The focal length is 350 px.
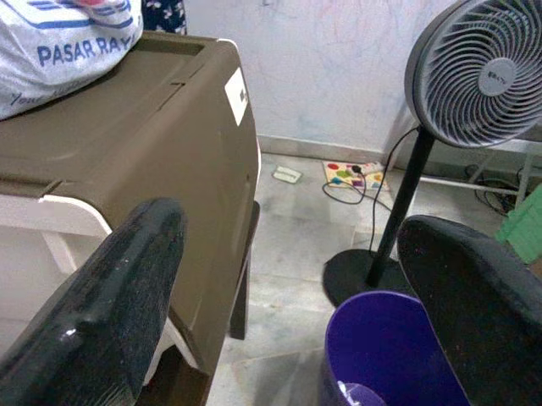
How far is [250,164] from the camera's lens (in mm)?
463

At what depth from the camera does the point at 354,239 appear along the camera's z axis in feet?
3.912

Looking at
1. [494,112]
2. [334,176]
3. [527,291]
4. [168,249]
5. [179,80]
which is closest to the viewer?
[527,291]

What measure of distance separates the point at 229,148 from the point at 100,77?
0.149 meters

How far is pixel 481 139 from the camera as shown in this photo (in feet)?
2.032

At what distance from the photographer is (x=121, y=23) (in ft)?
1.075

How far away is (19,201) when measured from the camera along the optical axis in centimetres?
16.7

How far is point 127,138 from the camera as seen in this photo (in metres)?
0.231

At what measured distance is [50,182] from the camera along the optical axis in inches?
7.04

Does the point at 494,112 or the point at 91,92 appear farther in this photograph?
the point at 494,112

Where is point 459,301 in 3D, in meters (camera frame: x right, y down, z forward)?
(0.040, 0.021, 0.074)

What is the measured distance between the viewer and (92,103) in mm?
295

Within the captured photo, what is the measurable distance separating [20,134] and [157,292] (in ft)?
0.769

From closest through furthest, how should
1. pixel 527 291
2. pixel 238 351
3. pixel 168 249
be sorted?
pixel 527 291, pixel 168 249, pixel 238 351

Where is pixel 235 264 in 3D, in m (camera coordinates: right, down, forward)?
(-0.039, 0.066, 0.367)

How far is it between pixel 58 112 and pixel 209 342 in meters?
0.223

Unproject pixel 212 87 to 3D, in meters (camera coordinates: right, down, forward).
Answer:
(-0.060, -0.115, 0.344)

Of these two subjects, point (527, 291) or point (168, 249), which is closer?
point (527, 291)

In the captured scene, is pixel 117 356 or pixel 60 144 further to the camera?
pixel 60 144

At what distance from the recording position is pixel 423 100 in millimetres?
592

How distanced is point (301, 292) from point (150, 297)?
0.967 metres

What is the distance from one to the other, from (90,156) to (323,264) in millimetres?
946

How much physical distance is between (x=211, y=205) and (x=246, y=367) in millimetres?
657
